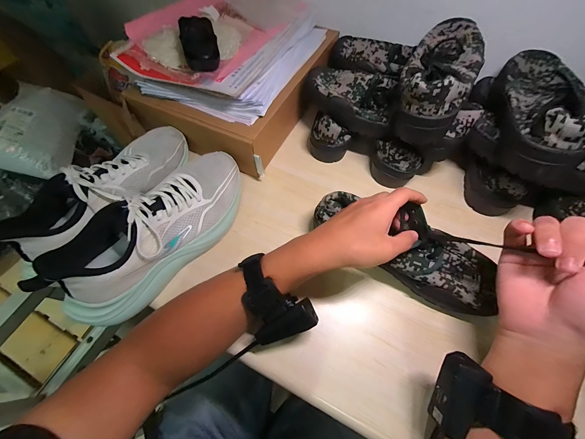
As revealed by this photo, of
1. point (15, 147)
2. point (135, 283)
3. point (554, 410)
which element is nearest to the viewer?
point (554, 410)

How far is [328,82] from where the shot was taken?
0.424 metres

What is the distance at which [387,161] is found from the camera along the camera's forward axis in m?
0.399

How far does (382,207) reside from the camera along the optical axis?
26.9 cm

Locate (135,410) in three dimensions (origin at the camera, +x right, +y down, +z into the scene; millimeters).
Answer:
(-144, 176, 229)

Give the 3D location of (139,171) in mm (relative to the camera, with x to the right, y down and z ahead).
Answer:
(-224, -70, 364)

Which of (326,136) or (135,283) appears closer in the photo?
(135,283)

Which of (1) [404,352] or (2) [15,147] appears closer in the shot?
(1) [404,352]

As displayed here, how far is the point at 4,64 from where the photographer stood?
79.4 cm

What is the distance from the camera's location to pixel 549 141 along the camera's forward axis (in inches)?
10.80

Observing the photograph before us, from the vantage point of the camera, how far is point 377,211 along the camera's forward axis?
267 mm

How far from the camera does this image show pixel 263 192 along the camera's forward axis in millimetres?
427

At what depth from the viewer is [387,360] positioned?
0.302 metres

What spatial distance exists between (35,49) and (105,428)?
119.7cm

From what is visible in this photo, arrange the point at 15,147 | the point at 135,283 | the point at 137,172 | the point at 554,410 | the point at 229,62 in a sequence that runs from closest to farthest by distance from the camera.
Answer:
the point at 554,410, the point at 135,283, the point at 137,172, the point at 229,62, the point at 15,147

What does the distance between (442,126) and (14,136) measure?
108.8 centimetres

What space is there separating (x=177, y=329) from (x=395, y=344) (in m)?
0.259

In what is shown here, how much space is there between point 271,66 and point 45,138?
31.51 inches

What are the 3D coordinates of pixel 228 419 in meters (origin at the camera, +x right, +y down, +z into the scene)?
(-0.116, 0.362, 0.451)

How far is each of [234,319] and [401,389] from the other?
21.2 centimetres

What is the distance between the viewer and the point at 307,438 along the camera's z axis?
0.446 metres

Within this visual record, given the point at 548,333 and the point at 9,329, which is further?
the point at 9,329

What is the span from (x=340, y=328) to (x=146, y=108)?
467 millimetres
